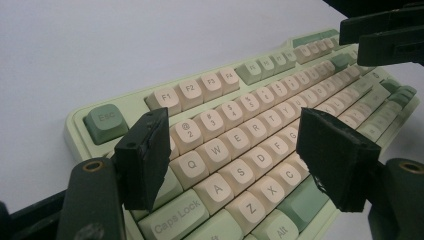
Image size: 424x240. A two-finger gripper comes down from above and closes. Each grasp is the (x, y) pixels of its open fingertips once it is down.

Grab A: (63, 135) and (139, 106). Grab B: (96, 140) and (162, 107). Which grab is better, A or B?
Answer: A

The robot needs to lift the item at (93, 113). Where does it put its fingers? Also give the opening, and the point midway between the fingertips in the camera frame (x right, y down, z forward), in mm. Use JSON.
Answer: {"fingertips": [[70, 137], [137, 109]], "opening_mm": 38, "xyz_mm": [-59, 1, 122]}

